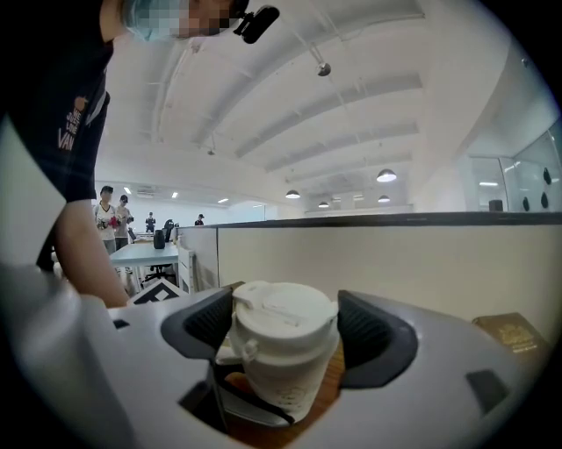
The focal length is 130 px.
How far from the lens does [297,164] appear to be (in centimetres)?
461.6

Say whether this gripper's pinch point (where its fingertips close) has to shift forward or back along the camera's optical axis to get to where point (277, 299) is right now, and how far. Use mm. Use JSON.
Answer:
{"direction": "back", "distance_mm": 22}

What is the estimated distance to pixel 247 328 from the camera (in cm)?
6.1

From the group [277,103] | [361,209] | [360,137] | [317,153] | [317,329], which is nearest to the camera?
[317,329]

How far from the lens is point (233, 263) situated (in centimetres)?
64.0

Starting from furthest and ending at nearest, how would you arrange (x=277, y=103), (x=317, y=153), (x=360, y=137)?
(x=317, y=153)
(x=360, y=137)
(x=277, y=103)

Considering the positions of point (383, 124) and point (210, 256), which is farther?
point (383, 124)

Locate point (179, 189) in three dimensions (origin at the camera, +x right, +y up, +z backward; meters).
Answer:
(-3.272, 1.135, -3.480)

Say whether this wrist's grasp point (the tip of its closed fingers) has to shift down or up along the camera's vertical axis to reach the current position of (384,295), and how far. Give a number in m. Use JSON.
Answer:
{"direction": "down", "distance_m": 0.107}

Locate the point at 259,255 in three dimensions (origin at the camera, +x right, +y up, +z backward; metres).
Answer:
(-0.094, -0.118, -0.509)

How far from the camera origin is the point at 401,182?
402.6 cm

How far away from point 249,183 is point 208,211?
2.056 m

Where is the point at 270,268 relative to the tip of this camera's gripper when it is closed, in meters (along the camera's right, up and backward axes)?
(-0.042, -0.105, -0.364)

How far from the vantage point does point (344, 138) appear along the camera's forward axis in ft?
10.590

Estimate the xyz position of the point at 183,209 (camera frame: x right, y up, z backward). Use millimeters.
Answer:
(-3819, 633, -4329)

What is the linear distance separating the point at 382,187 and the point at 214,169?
6.390 metres

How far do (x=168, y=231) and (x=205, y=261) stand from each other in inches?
69.64

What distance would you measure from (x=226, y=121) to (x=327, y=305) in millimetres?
3972

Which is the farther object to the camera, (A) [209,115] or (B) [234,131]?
(B) [234,131]

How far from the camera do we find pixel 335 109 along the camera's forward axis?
2.292 meters

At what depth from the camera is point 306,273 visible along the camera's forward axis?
375mm

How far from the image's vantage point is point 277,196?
590.8 cm

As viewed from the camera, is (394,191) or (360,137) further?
(394,191)

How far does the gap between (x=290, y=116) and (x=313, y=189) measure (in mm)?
3545

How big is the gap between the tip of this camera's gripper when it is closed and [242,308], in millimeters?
37

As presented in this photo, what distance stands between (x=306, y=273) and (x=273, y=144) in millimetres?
4325

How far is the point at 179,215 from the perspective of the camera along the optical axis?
427.6 cm
